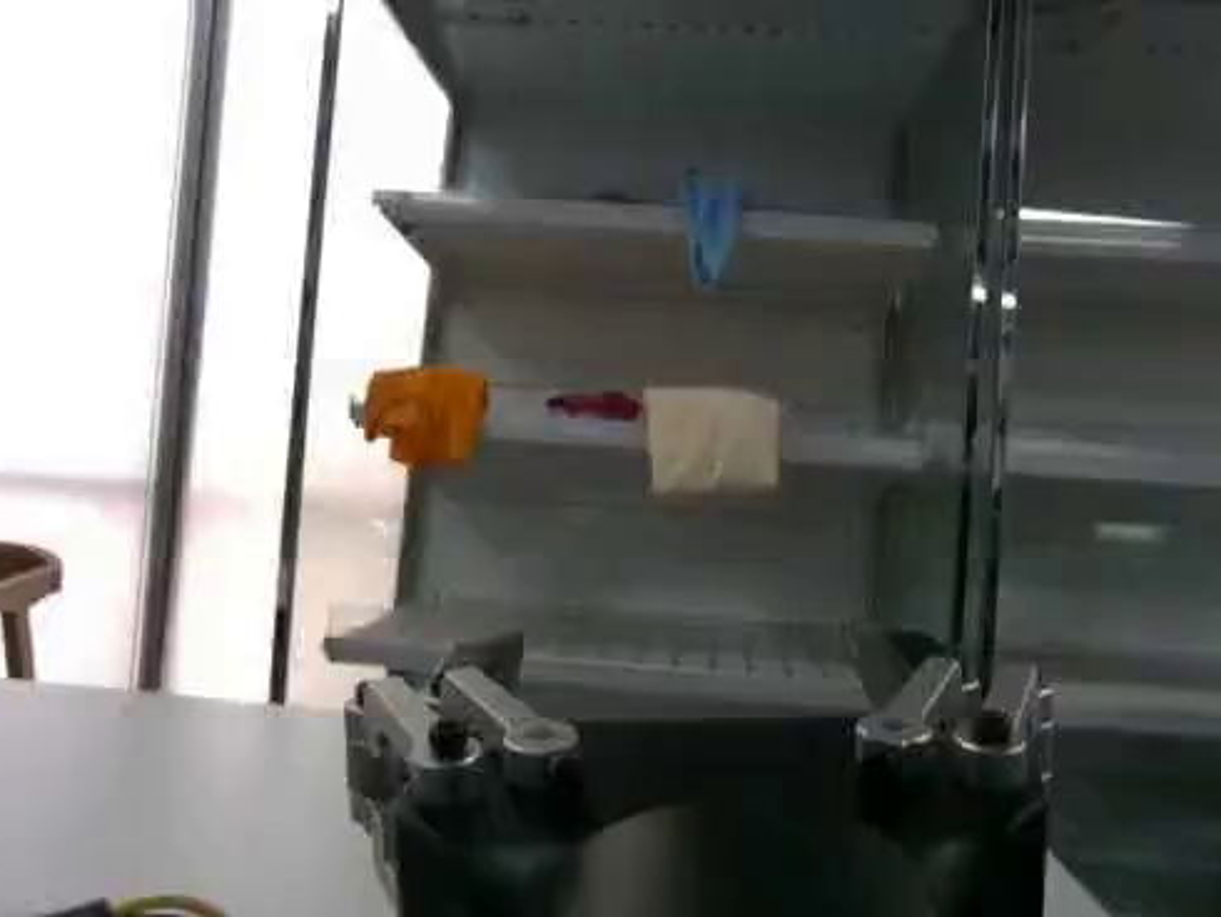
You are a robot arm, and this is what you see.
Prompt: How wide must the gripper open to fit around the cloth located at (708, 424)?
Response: Best guess: 20 cm.

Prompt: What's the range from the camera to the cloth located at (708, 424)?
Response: It's 124 cm away.

